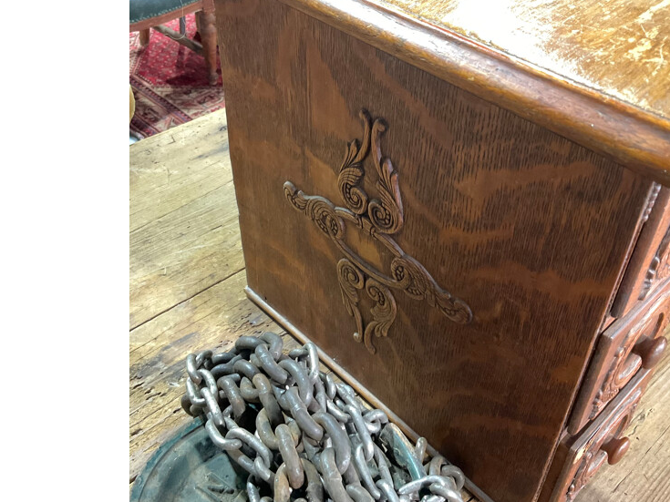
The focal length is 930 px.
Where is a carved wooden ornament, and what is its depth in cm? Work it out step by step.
Location: (380, 230)
Endpoints: (360, 113), (396, 318)
Span in the image = sqrt((396 - 360)**2 + (318 - 113)**2) = 208 px
Real span ~ 19.7 cm
Depth = focal length * real span / span in the image = 930 * 19.7 / 208 = 88.1 cm
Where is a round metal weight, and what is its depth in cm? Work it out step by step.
Location: (191, 487)
Endpoints: (134, 481), (246, 493)
Span in the image = sqrt((246 - 134)**2 + (493 - 481)**2) = 113 px
Real span ~ 9.7 cm
Depth = focal length * real span / span in the image = 930 * 9.7 / 113 = 79.8 cm
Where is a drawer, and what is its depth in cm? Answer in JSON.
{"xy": [628, 349], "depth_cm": 82.7}
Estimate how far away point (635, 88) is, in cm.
65.5
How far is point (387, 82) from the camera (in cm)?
78.8
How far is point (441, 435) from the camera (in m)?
0.962
